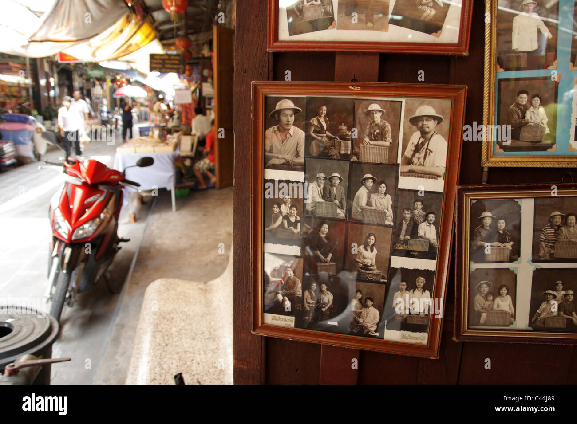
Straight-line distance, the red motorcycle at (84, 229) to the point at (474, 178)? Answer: About 8.8 feet
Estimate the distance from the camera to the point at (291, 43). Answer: About 4.8 feet
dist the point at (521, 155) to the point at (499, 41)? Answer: About 1.1 feet
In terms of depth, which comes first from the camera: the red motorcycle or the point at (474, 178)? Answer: The point at (474, 178)
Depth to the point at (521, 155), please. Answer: About 4.7 feet
